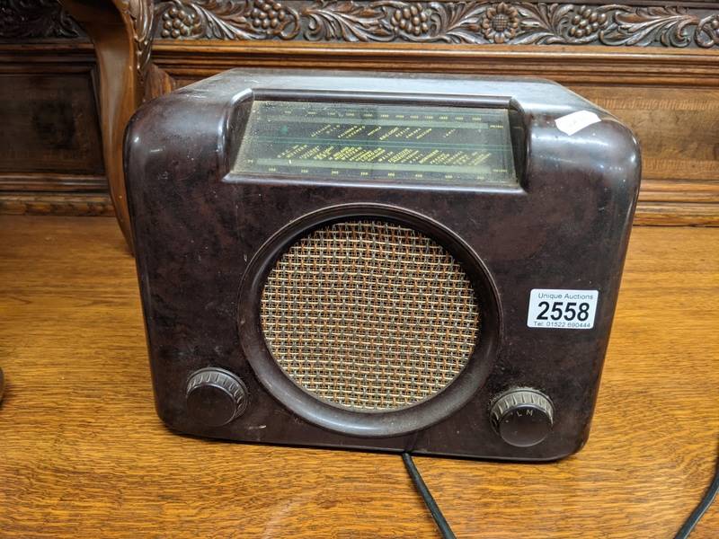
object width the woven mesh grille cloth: 145 mm
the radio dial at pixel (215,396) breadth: 39 mm
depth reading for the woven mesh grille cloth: 665 mm
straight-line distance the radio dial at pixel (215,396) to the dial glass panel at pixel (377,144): 200 mm
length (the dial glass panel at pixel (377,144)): 171 mm
